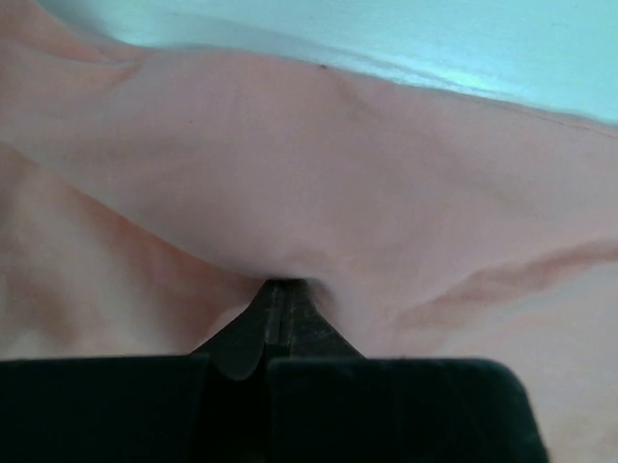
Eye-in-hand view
Input: Judge whether point 32,261 lies more than 30 cm away from the camera. Yes or no?
Output: no
Input: How far are point 352,99 and point 32,261 from each other in cm? Tell me briefly.
Output: The real-world distance between point 352,99 and point 32,261 is approximately 10.9 cm.
Input: Quick one: depth of point 381,221 in cm? Tell me briefly.
Output: In camera coordinates, point 381,221 has a depth of 14.4 cm.
Input: ok so point 578,115 and point 571,320, which one is further away from the camera in this shot
Tell me briefly.
Output: Between point 571,320 and point 578,115, the one that lies farther from the camera is point 571,320.
